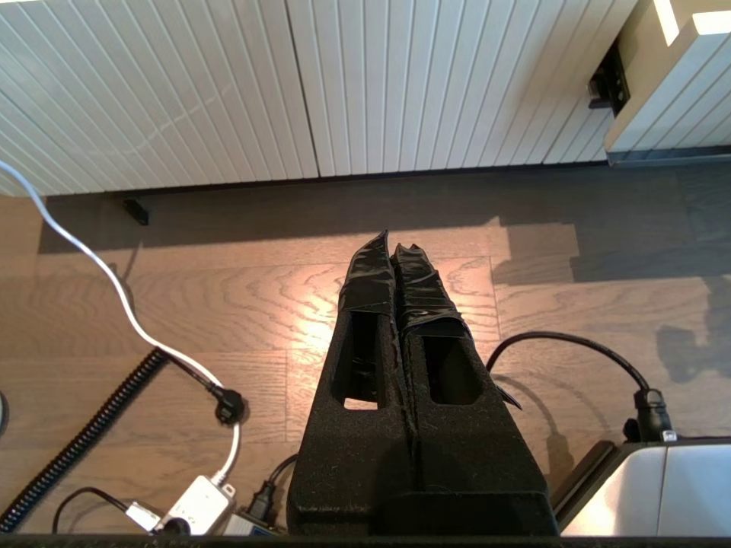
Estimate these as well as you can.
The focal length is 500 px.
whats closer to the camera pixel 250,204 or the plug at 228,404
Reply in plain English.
In this photo, of pixel 250,204 and the plug at 228,404, the one closer to the camera is the plug at 228,404.

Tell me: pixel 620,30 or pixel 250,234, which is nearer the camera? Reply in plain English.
Comparing pixel 620,30 and pixel 250,234, the smaller distance from the camera belongs to pixel 620,30.

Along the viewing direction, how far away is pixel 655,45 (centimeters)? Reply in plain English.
The camera sees pixel 655,45 at a depth of 43.9 cm.

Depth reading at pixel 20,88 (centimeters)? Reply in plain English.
The range from the camera to pixel 20,88 is 46.7 cm.

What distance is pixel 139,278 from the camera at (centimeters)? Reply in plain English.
Seen from the camera, pixel 139,278 lies at a depth of 73.6 cm.

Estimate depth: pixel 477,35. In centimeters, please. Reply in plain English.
Pixel 477,35 lies at roughly 46.1 cm from the camera.

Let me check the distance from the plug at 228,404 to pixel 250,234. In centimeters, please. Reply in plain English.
The segment joining the plug at 228,404 and pixel 250,234 has a length of 26.5 cm.

